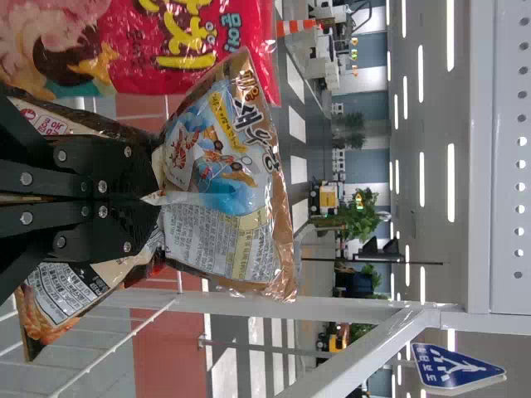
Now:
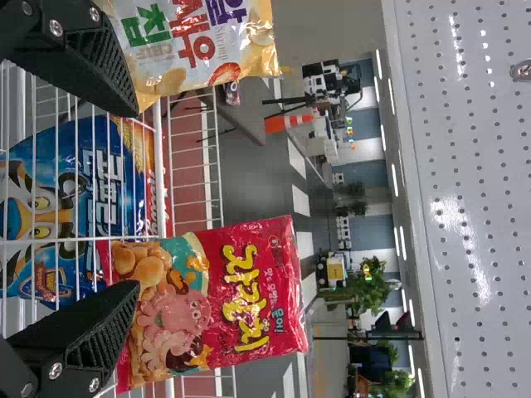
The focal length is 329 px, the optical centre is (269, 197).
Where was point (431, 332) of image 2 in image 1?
[485, 23]
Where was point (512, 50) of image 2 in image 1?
out of view
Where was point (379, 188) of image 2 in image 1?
[379, 121]
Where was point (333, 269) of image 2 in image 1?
[326, 196]
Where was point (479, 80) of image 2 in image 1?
out of view
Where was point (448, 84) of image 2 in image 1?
out of view
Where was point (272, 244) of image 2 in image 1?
out of view
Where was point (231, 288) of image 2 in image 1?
out of view
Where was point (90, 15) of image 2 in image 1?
out of view
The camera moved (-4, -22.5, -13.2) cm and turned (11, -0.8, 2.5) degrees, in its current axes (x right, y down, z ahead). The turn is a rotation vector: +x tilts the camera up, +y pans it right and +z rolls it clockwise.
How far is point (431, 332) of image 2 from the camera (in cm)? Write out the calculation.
Same point in image 1: (485, 23)
Lens distortion: small
With the camera's turn undone = (485, 23) rotated by (-11, 0.8, -2.5) degrees = (468, 88)
Shift in y = 88 - 332 = -244 px
Pixels from centre = 88 - 197 = -109 px
Depth = (focal length * move down - pixels from centre * move ahead) / shift = (329 * (-22.5) - (-109) * (-13.2)) / (-244) = (-7402.5 - 1438.8) / (-244) = -8841.3 / (-244) = 36.2 cm
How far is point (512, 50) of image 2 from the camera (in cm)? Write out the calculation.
Same point in image 1: out of view, so can't triangulate
Estimated depth: about 37.3 cm
